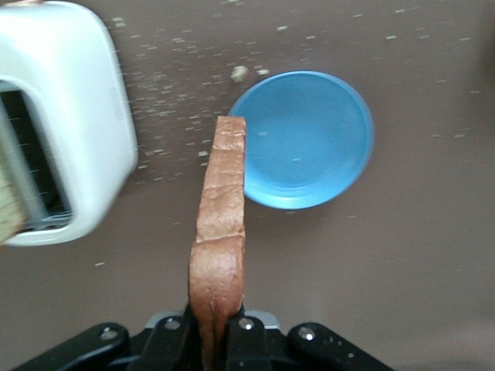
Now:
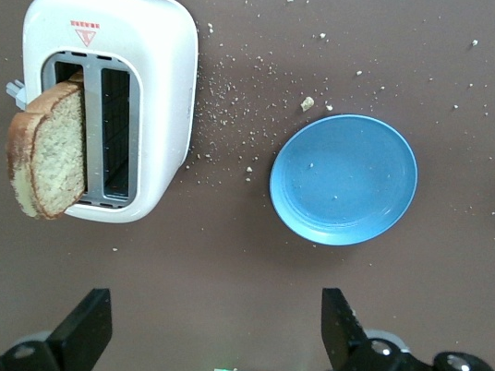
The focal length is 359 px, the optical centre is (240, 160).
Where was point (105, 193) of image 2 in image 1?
[48, 215]
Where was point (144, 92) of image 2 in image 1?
[44, 106]
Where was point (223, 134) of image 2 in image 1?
[166, 125]
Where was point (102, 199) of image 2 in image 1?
[43, 222]
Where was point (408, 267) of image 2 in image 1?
[389, 210]
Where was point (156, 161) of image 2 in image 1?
[83, 171]
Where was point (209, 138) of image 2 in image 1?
[154, 133]
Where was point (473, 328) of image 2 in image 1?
[470, 252]
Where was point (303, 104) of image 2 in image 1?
[233, 76]
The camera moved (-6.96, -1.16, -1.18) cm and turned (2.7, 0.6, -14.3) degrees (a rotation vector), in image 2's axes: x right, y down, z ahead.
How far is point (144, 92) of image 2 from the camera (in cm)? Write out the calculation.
Same point in image 1: (44, 106)
Lens distortion: small
Without the rotation = (44, 106) rotated by (-2.7, -0.6, 14.3) degrees = (58, 76)
Parallax in x = 58 - 144 = -86 px
Pixels from centre = 58 - 240 = -182 px
Depth = (focal length * move right - pixels from centre * move ahead) / parallax = (359 * (-6.96) - (-182) * (-1.18)) / (-86) = (-2498.64 - 214.76) / (-86) = -2713.4 / (-86) = 31.6 cm
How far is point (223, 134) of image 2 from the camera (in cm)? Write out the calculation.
Same point in image 1: (166, 125)
Lens distortion: small
Without the rotation = (166, 125) rotated by (-2.7, -0.6, 14.3) degrees = (171, 124)
Parallax in x = 171 - 223 = -52 px
Pixels from centre = 171 - 240 = -69 px
Depth = (focal length * move right - pixels from centre * move ahead) / parallax = (359 * (-6.96) - (-69) * (-1.18)) / (-52) = (-2498.64 - 81.42) / (-52) = -2580.06 / (-52) = 49.6 cm
